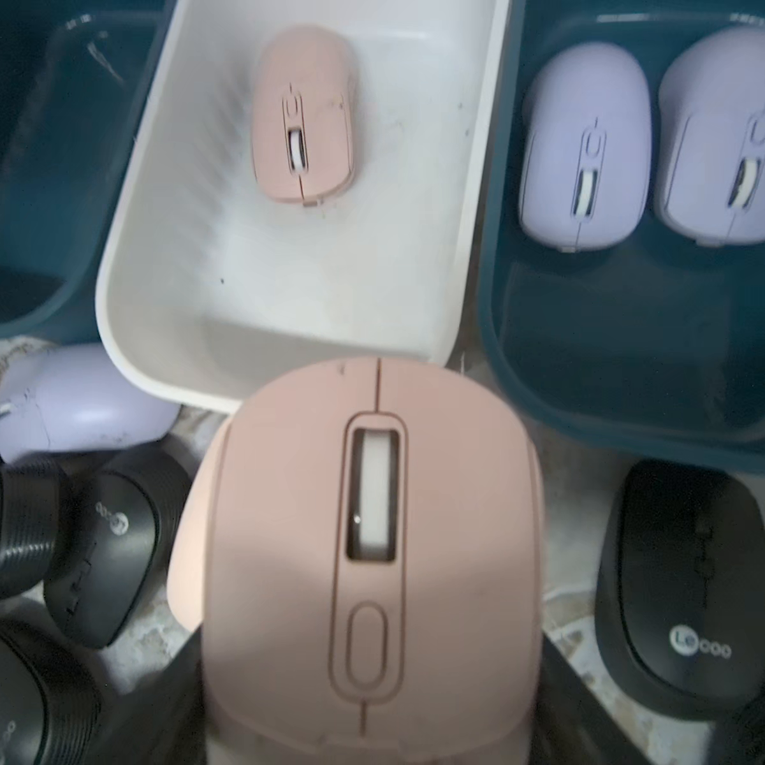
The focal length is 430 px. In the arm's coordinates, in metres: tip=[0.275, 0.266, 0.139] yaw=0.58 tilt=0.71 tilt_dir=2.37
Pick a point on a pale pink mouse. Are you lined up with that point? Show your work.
Pale pink mouse: pixel (372, 530)
Spot straight below the gripper: (370, 625)
Offset right in the picture ≈ 0.007 m
Offset up in the picture ≈ 0.022 m
Picture right, in the arm's axes = (cos(yaw), sin(yaw)) = (cos(0.58), sin(0.58)) = (0.836, 0.548)
Picture up, in the arm's axes = (-sin(yaw), cos(yaw)) = (-0.548, 0.836)
Move = offset right · picture right + offset up · picture up = 0.007 · (0.836, 0.548) + 0.022 · (-0.548, 0.836) = (-0.006, 0.022) m
Goal = tip + move = (0.275, 0.266) + (-0.006, 0.022) = (0.269, 0.288) m
Distance to move = √((-0.006)² + 0.022²) = 0.023 m
Lined up (within 0.02 m)? 0.023 ≥ 0.02, so no
